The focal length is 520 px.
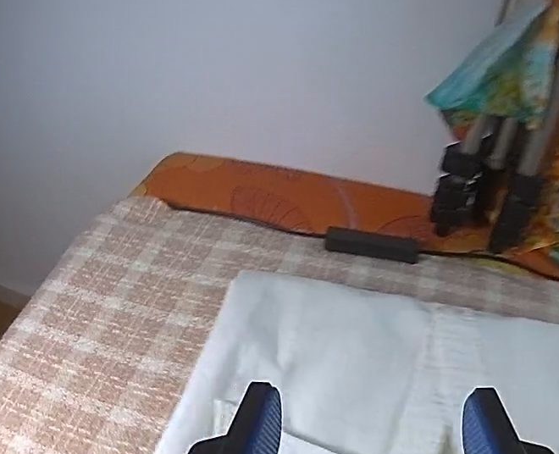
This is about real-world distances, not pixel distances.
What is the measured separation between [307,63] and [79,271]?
245 millimetres

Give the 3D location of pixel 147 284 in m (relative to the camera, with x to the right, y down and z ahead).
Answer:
(-0.095, 0.040, 0.366)

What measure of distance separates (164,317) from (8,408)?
123mm

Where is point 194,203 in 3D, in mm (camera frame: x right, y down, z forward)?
(-74, -20, 449)

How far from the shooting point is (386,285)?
366mm

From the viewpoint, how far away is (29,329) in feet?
1.084

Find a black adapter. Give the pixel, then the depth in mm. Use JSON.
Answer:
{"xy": [372, 239], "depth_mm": 397}

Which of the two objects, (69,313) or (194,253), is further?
(194,253)

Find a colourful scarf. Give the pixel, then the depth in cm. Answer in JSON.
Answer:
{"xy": [537, 29], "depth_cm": 27.8}

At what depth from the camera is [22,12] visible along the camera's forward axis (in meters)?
0.487

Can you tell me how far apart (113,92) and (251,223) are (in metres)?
0.218

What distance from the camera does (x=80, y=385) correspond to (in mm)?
296

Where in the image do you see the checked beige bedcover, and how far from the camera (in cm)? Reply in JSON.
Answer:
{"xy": [88, 351], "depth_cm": 31.7}

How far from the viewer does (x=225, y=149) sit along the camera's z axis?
49.9 cm

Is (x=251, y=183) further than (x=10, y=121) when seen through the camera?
No

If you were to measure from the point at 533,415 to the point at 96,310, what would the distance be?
29.4 centimetres

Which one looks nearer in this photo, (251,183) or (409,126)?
(409,126)

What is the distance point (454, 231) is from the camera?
0.408 meters

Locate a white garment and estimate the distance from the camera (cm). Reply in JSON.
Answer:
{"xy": [444, 376], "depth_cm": 30.2}

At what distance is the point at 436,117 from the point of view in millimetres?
405

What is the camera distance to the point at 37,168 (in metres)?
0.613
